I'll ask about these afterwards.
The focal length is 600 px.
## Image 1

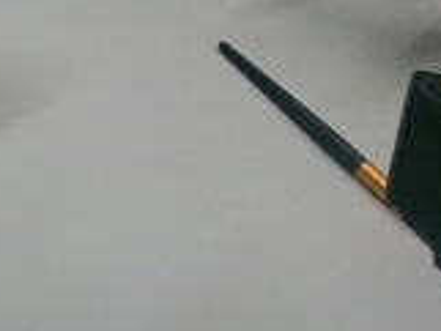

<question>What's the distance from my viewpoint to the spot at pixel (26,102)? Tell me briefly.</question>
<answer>Roughly 0.24 m from the viewpoint.</answer>
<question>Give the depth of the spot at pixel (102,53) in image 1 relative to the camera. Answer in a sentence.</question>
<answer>The camera is 0.29 m from the spot at pixel (102,53) in image 1.</answer>
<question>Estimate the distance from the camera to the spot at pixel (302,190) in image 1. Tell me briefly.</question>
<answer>Estimated at 0.24 m.</answer>
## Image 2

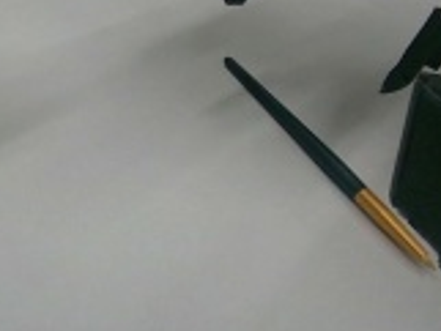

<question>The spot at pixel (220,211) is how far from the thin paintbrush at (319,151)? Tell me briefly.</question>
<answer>Around 0.07 m.</answer>
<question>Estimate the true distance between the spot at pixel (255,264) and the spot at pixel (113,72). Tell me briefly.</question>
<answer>About 0.13 m, straight-line.</answer>
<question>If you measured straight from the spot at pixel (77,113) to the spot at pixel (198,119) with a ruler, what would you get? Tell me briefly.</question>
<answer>Approximately 0.06 m.</answer>
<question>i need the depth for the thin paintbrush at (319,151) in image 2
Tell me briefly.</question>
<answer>Roughly 0.28 m from the viewpoint.</answer>
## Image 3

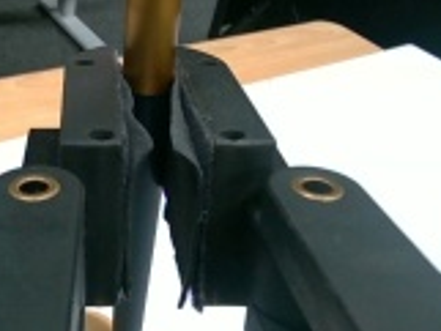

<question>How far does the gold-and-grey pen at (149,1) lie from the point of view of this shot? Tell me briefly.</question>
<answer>Somewhere near 0.10 m.</answer>
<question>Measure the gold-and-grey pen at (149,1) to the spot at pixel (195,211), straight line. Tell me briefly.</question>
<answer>Roughly 0.04 m in a straight line.</answer>
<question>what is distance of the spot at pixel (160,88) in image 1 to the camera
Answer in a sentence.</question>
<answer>It's roughly 0.28 m from the lens.</answer>
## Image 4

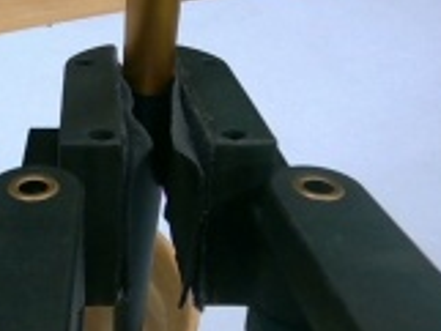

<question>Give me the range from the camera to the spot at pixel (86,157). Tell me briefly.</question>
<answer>Maybe 0.08 m.</answer>
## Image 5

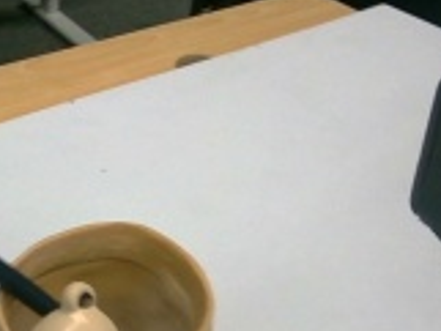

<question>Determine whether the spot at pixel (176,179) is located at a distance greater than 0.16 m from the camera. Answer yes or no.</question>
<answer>yes</answer>
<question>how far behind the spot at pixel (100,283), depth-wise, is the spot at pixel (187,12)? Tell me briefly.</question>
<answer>1.80 m behind.</answer>
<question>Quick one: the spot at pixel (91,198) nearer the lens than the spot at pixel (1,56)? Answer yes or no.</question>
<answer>yes</answer>
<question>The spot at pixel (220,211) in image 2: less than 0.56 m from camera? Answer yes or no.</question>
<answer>yes</answer>
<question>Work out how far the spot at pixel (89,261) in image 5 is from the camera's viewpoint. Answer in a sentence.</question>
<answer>The camera is 0.24 m from the spot at pixel (89,261) in image 5.</answer>
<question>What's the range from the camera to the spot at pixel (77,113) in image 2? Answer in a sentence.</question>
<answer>Its depth is about 0.25 m.</answer>
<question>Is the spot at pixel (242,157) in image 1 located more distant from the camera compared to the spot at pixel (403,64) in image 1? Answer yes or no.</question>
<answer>no</answer>
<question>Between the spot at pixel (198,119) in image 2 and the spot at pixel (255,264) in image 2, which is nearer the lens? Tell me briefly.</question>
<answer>the spot at pixel (255,264) in image 2</answer>
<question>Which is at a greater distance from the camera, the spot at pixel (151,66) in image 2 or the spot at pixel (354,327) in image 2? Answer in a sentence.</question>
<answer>The spot at pixel (151,66) in image 2 is the more distant one.</answer>
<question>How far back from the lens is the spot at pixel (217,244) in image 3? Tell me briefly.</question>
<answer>About 0.09 m from the camera.</answer>
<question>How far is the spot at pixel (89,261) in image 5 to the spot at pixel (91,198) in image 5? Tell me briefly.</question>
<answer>About 0.12 m apart.</answer>
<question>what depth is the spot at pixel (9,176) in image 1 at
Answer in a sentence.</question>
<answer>It's 0.20 m away.</answer>
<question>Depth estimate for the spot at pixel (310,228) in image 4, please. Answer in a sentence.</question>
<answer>The depth is 0.07 m.</answer>
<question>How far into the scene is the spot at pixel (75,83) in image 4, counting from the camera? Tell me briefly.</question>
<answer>Roughly 0.10 m from the viewpoint.</answer>
